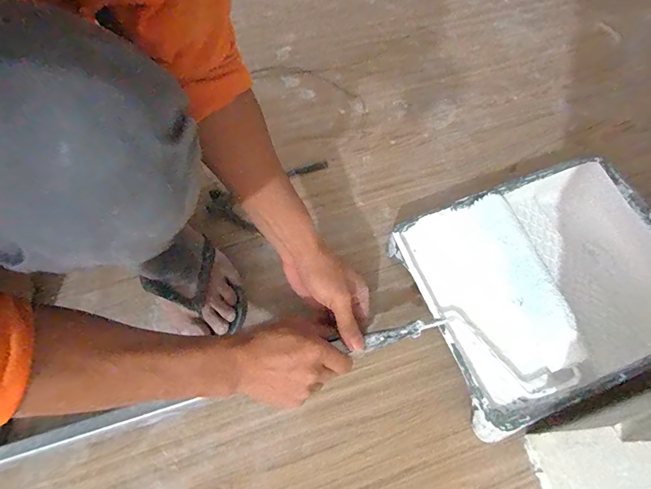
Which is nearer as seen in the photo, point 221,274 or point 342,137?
point 221,274

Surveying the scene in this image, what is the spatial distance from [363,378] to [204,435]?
0.688ft

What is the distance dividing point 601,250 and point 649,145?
0.278 m

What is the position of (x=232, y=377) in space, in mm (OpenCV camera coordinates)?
(-92, 132, 391)

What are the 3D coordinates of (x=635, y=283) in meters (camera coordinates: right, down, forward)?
(0.446, 0.056, 0.527)

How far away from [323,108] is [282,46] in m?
0.220

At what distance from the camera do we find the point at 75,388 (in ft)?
1.042

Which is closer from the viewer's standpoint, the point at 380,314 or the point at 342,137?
the point at 380,314

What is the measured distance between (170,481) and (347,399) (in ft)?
0.746

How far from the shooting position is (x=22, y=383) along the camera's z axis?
287mm

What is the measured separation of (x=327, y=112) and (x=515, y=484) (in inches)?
25.73

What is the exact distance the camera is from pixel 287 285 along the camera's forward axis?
0.585 metres

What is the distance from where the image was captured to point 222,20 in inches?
13.30

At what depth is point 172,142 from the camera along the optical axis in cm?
23.1

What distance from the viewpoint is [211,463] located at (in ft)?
1.565

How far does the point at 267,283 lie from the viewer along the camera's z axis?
0.579m

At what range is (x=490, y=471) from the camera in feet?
1.470

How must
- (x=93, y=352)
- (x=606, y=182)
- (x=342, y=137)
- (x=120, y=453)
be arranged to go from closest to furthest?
(x=93, y=352)
(x=120, y=453)
(x=606, y=182)
(x=342, y=137)

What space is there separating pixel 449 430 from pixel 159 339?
357 millimetres

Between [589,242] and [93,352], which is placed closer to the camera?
[93,352]

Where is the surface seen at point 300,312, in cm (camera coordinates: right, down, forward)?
(-3.5, 9.9, 56.4)

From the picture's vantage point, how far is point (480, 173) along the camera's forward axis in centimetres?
65.5

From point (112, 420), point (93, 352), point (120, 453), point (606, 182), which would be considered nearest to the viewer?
point (93, 352)
